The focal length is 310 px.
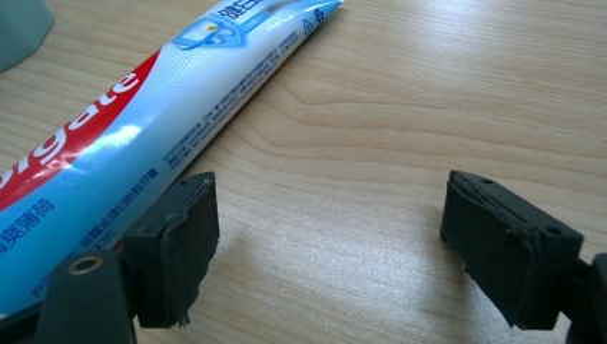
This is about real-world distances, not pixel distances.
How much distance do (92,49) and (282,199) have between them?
150mm

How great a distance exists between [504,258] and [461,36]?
0.413ft

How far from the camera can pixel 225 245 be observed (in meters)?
0.111

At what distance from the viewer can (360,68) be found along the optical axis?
0.487 feet

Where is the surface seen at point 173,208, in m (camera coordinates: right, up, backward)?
(-0.029, -0.008, -0.071)

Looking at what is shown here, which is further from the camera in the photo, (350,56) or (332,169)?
(350,56)

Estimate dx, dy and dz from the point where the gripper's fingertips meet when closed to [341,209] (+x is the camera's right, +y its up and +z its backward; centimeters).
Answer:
(0.5, -0.7, -0.1)

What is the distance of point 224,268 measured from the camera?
10.7 centimetres

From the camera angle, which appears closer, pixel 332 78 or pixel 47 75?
pixel 332 78

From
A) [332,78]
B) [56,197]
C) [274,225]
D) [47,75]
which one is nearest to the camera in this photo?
[56,197]

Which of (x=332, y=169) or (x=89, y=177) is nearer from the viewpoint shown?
(x=89, y=177)

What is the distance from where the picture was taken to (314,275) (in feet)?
0.338

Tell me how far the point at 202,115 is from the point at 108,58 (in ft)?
0.322

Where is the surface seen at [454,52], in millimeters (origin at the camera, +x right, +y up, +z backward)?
(72, 57, -148)

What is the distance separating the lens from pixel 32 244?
0.083 m

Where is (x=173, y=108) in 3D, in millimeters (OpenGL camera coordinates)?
(-46, 22, -110)

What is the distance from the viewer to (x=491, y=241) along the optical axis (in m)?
0.070

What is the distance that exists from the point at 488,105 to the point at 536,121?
0.018 metres

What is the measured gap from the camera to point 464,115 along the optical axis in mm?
129

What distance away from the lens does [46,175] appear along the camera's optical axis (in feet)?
0.294

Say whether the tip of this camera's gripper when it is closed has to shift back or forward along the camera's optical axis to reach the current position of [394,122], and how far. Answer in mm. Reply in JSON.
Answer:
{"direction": "forward", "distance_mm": 18}

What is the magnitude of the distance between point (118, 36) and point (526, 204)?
21.1 cm

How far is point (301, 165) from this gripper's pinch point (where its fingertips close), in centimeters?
1.8

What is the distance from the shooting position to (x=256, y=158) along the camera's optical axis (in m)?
0.128

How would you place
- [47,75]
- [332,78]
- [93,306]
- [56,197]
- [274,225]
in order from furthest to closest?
1. [47,75]
2. [332,78]
3. [274,225]
4. [56,197]
5. [93,306]

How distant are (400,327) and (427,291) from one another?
1.4 centimetres

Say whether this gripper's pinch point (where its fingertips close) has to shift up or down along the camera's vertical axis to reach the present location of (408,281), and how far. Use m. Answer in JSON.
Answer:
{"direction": "down", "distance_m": 0.029}
